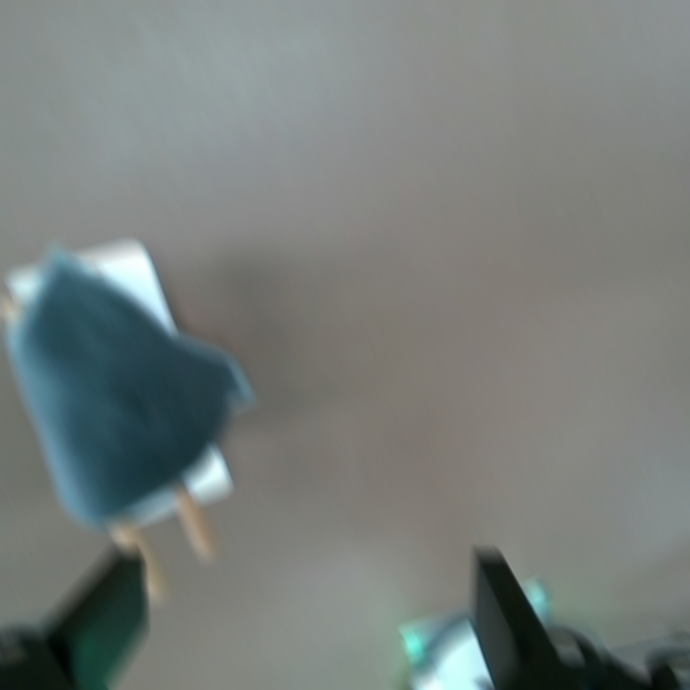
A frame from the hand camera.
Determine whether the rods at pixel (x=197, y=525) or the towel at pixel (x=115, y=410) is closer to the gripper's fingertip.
towel
